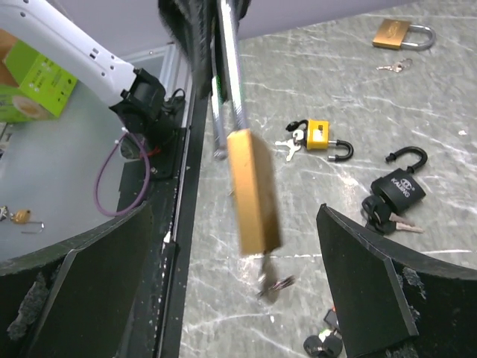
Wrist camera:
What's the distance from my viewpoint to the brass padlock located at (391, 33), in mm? Approx. 554 millimeters
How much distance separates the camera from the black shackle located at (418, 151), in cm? Approx. 44.4 centimeters
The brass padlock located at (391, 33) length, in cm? Approx. 10.2 centimeters
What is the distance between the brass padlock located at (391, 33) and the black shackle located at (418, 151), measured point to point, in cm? Approx. 26.1 centimeters
